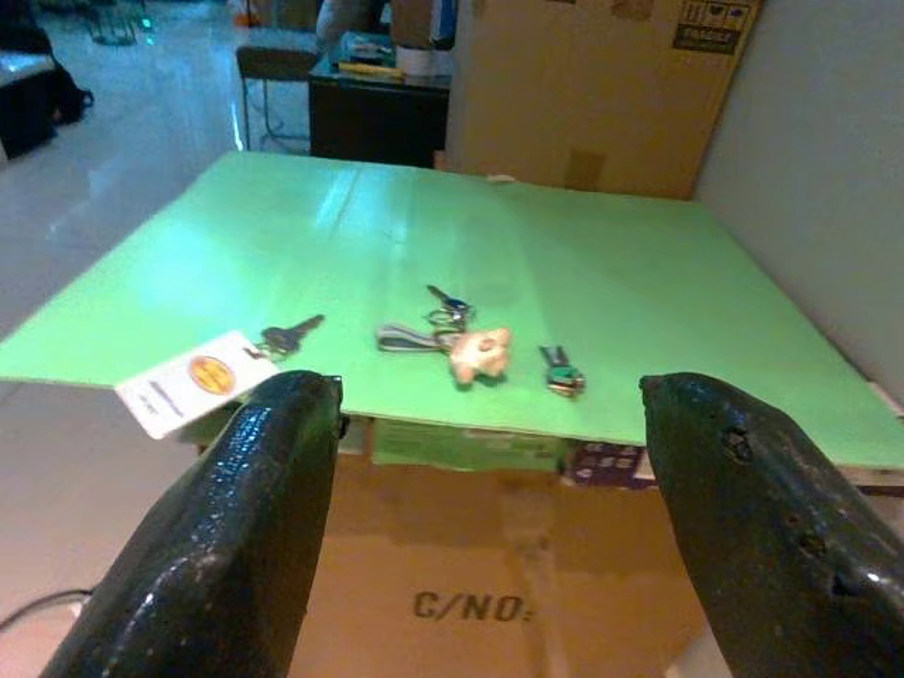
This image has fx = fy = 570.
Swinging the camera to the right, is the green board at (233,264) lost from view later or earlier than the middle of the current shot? Earlier
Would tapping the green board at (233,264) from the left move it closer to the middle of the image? Yes
